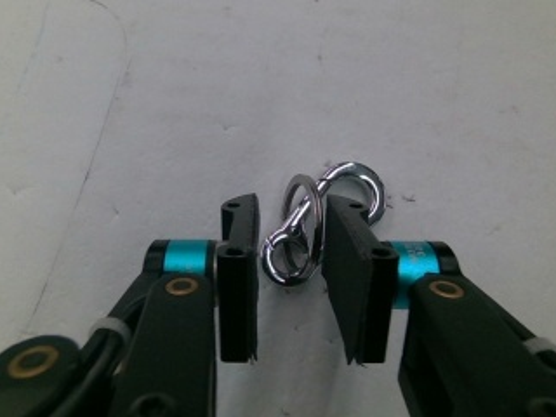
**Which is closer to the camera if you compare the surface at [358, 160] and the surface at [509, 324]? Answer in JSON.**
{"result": "surface at [509, 324]"}

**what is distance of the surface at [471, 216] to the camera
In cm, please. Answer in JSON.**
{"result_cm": 13}

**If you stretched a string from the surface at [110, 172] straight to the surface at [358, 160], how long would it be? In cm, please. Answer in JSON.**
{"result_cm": 9}

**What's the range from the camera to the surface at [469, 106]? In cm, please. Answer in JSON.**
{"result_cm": 14}

